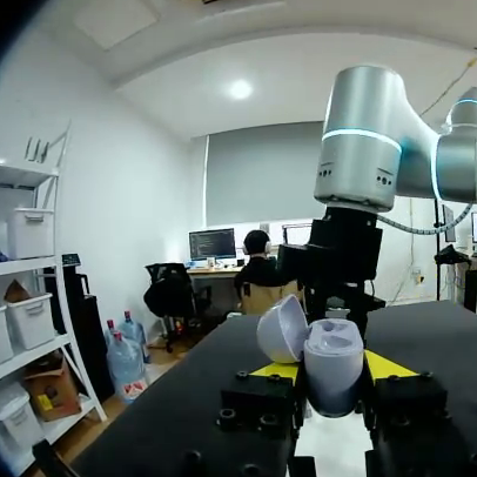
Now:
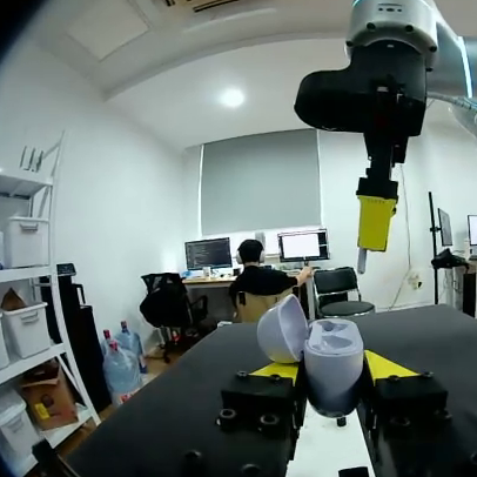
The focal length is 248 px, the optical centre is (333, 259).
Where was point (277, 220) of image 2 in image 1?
[282, 211]
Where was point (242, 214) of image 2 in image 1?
[247, 205]
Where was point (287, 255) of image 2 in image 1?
[291, 246]
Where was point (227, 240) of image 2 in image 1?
[231, 231]
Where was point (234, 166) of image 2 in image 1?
[240, 157]
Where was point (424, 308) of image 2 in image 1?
[426, 304]
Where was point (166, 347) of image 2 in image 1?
[169, 337]
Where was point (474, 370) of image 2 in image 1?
[475, 365]
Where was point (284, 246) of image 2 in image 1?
[289, 237]
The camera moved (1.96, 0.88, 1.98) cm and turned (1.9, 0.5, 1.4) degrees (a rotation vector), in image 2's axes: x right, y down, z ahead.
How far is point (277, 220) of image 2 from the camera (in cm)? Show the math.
Match in image 1: (282, 211)
Lens distortion: small
Without the rotation = (282, 211) rotated by (-1.9, -0.5, -1.4) degrees = (279, 221)
Parallax in x = 279 - 277 = 2 px, too small to triangulate
Depth ≈ 284.3 cm
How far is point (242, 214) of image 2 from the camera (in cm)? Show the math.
Match in image 1: (247, 205)
Lens distortion: too large to triangulate
Depth ≈ 280.9 cm
